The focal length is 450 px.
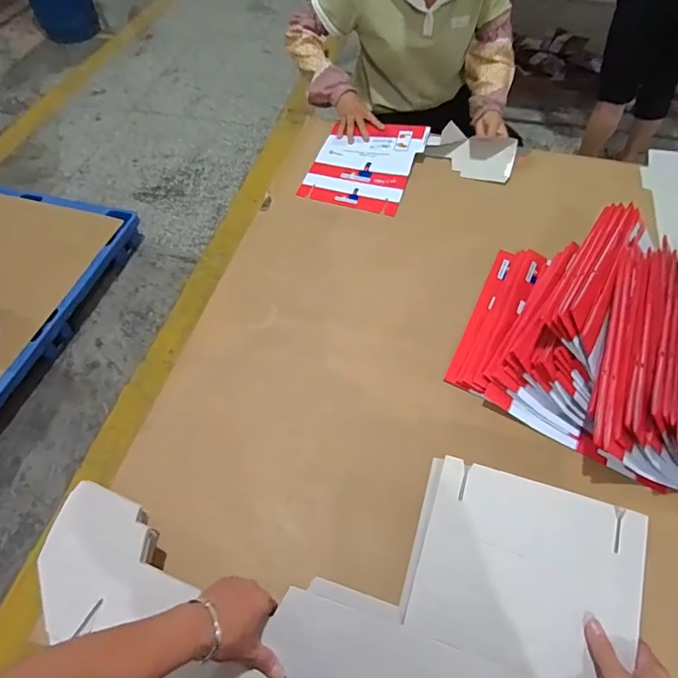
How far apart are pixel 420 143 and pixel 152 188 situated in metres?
1.742

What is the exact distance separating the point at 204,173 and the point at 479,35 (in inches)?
65.32

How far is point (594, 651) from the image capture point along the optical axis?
474 millimetres

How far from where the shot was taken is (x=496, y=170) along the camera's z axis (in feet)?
3.665

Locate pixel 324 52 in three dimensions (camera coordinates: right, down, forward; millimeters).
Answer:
(-41, -800, 1266)

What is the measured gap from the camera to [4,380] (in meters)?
1.556

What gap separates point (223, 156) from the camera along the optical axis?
8.386 feet

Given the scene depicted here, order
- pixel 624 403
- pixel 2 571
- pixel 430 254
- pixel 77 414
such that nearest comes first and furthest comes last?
pixel 624 403
pixel 430 254
pixel 2 571
pixel 77 414

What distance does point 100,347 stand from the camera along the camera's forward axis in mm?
1773

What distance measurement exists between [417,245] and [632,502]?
0.609 metres

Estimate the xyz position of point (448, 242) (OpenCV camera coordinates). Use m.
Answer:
(0.242, -0.212, 0.997)

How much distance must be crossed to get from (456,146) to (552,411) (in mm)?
716

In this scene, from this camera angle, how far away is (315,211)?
1.036m

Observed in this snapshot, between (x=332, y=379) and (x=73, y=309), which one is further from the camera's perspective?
(x=73, y=309)

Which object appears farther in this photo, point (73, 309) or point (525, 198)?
point (73, 309)

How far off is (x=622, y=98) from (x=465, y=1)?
1.169m

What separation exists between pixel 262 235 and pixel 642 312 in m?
0.730

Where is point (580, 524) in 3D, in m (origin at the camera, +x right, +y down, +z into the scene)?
(0.286, 0.219, 0.536)

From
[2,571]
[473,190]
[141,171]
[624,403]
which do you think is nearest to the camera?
[624,403]

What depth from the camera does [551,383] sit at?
2.340 feet

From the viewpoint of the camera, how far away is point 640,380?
2.165ft

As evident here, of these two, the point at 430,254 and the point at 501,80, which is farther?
the point at 501,80

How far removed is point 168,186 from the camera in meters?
2.389
